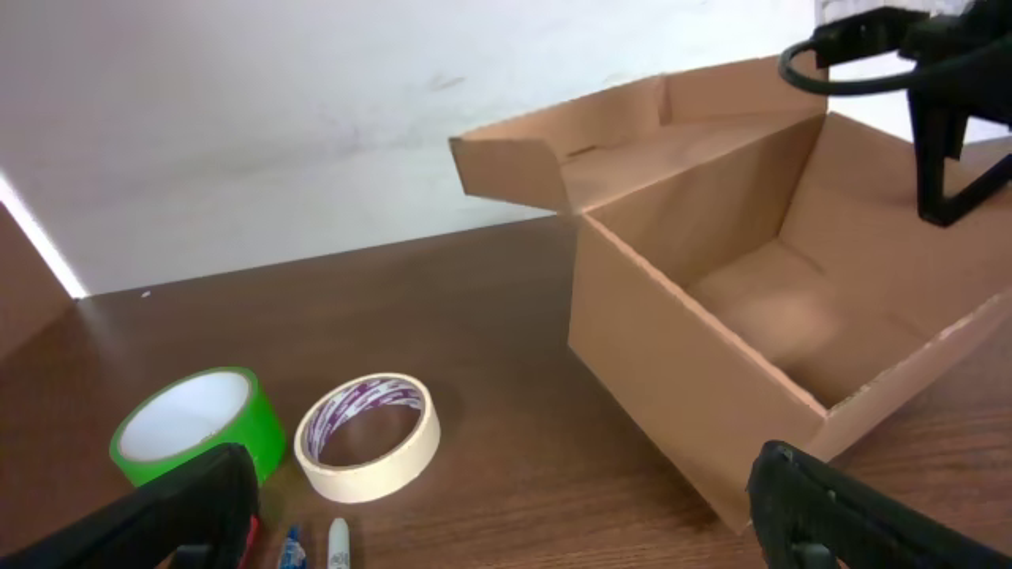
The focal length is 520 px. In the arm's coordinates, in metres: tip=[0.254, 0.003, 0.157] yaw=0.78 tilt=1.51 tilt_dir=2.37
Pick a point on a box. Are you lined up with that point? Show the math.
Box: pixel (743, 301)
Spot straight below the gripper: below the image
Gap right in the image ≈ 0.134 m
Gap up in the image ≈ 0.218 m
Image right, in the arm's axes = (cos(yaw), sin(yaw)) = (cos(0.78), sin(0.78)) = (0.711, 0.703)
Image up, in the arm's axes = (-sin(yaw), cos(yaw)) = (-0.703, 0.711)
Move = gap right × image right + gap up × image up = 0.134 × (0.711, 0.703) + 0.218 × (-0.703, 0.711) = (-0.058, 0.249) m
New position = tip + move = (0.254, 0.003) + (-0.058, 0.249) = (0.196, 0.252) m
Distance to move = √((-0.058)² + 0.249²) = 0.256 m
Lined up (within 0.02 m)? 0.256 ≥ 0.02, so no
